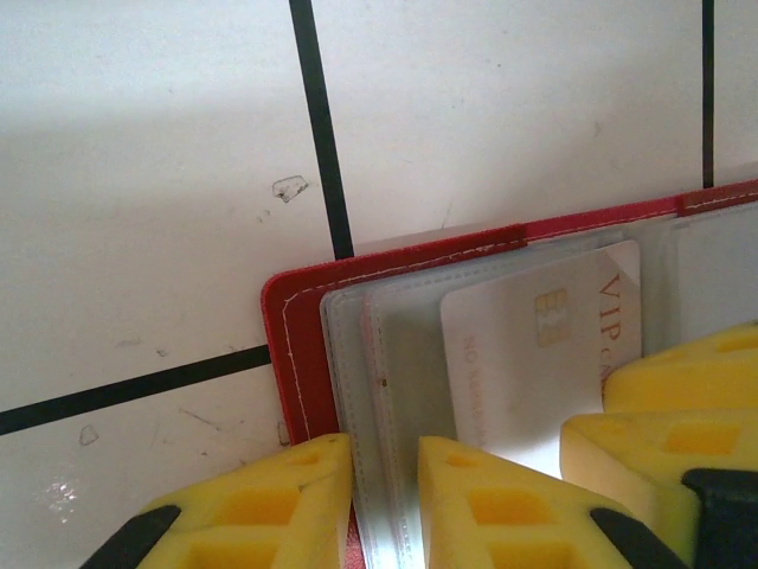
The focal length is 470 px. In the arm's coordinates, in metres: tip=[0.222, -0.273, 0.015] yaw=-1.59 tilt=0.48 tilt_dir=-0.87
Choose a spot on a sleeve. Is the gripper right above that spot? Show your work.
Sleeve: at (409, 356)
Going straight down, the gripper lands at: (383, 458)
Offset right in the picture ≈ 0.005 m
Offset up in the picture ≈ 0.021 m
Picture right, in the arm's axes = (cos(yaw), sin(yaw)) = (cos(-1.59), sin(-1.59)) = (-0.019, -1.000)
Picture up, in the arm's axes = (-sin(yaw), cos(yaw)) = (1.000, -0.019)
Move = offset right × picture right + offset up × picture up = 0.005 × (-0.019, -1.000) + 0.021 × (1.000, -0.019) = (0.021, -0.005) m
Target = tip + move = (0.222, -0.273) + (0.021, -0.005) = (0.243, -0.278) m
Length of the move = √(0.021² + (-0.005)²) = 0.022 m
Lined up (within 0.02 m)? 0.022 ≥ 0.02, so no
